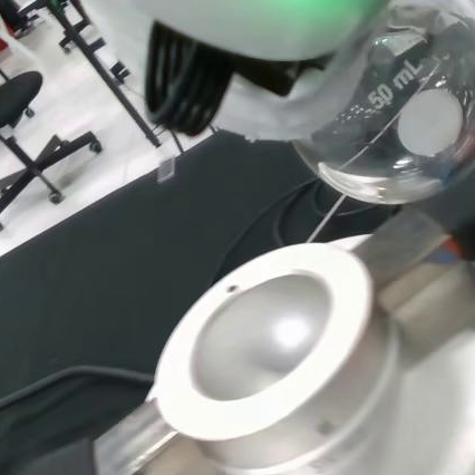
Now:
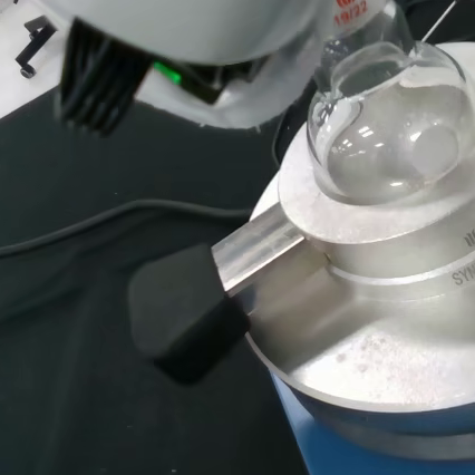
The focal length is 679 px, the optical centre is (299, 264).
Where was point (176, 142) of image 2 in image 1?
[113, 307]
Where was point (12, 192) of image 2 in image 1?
out of view
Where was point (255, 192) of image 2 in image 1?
hidden
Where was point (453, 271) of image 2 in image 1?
[311, 460]
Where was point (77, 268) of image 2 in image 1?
[8, 441]
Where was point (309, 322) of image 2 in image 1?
out of view
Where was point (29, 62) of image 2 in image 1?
out of view
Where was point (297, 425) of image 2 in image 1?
out of view
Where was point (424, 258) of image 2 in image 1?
[282, 449]
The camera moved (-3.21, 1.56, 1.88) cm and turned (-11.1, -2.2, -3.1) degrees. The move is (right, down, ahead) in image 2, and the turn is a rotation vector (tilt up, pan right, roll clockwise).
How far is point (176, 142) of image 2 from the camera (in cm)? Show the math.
Same point in image 1: (113, 307)
Lens distortion: small
With the camera's turn undone = (113, 307) rotated by (11.1, 2.2, 3.1) degrees = (141, 166)
Shift in x = 141 − 176 = -35 px
Pixels from centre = 141 − 299 = -158 px
Depth = (focal length × move right − pixels from centre × move ahead) / shift = (679 × (-3.21) − (-158) × 1.88) / (-35) = (-2179.59 − (-297.04)) / (-35) = -1882.55 / (-35) = 53.8 cm
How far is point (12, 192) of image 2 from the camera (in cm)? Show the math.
Same point in image 1: out of view, so can't triangulate
Depth ≈ 62.6 cm
